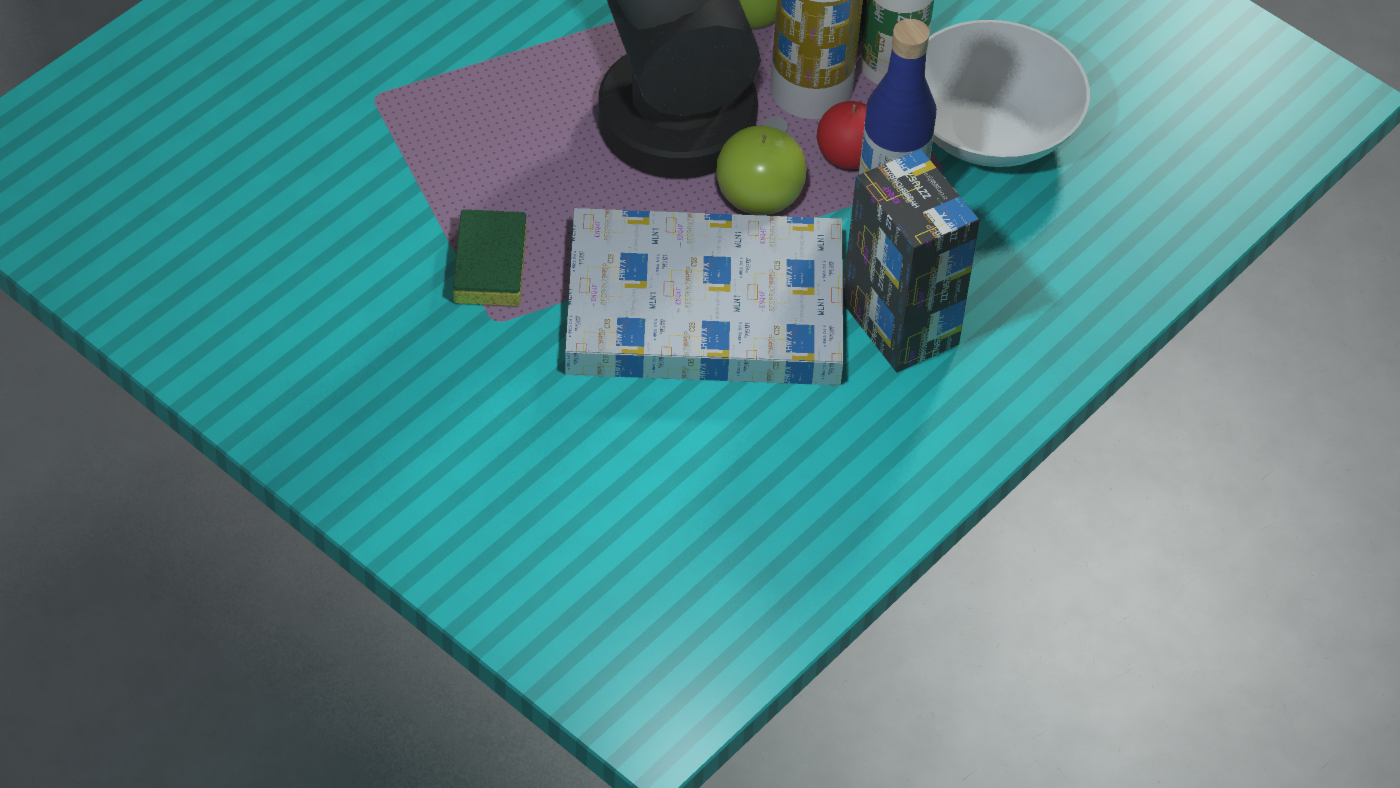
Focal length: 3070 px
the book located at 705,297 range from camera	2.6 metres
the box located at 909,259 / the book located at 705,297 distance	0.2 metres
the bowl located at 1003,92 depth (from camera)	2.8 metres
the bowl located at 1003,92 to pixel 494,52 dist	0.5 metres
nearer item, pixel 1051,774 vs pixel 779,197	pixel 779,197
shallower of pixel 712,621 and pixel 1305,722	pixel 712,621
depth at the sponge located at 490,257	2.7 metres
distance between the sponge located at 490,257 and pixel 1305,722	1.3 metres
